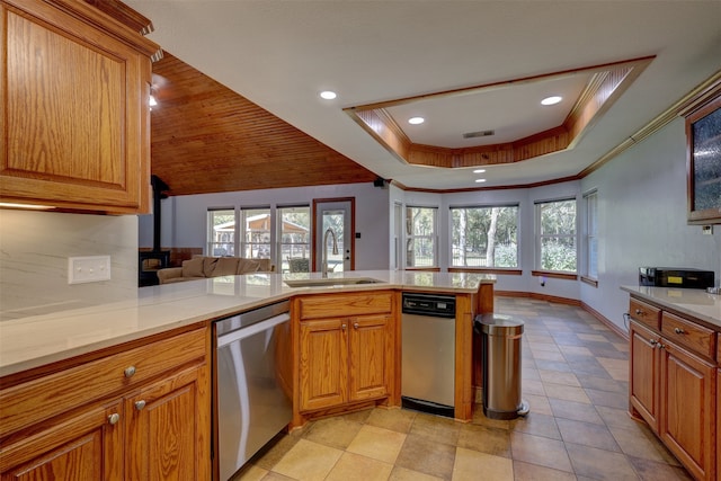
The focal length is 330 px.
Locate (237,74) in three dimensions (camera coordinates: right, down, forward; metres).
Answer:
(-0.80, -1.07, 2.13)

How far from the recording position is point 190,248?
300 inches

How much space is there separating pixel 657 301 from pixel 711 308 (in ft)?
0.78

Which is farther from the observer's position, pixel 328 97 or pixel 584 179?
pixel 584 179

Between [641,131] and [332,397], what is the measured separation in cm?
375

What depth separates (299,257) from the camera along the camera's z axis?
6.83 m

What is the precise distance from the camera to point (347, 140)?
11.8 feet

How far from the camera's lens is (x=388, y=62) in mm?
2008

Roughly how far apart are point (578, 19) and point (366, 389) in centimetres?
240

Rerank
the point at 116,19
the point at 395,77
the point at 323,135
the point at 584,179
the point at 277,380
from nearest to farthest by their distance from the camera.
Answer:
the point at 116,19 < the point at 277,380 < the point at 395,77 < the point at 323,135 < the point at 584,179

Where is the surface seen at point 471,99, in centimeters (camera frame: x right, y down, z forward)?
(104, -132, 309)

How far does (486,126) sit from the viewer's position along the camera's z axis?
3.83 meters

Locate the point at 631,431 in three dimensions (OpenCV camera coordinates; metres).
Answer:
(1.67, 1.18, 2.03)

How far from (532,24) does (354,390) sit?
2.32 m

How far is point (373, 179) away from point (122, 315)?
16.3 feet

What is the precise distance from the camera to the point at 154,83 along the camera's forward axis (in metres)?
4.27

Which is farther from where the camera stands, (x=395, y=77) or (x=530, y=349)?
(x=530, y=349)

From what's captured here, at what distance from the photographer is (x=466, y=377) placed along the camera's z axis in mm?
2168

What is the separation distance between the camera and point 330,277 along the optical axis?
2666 mm

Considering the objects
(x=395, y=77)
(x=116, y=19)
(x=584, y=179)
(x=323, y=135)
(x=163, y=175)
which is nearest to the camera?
(x=116, y=19)

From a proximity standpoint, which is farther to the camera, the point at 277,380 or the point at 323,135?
the point at 323,135

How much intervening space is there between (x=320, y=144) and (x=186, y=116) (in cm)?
202

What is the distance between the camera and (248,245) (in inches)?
286
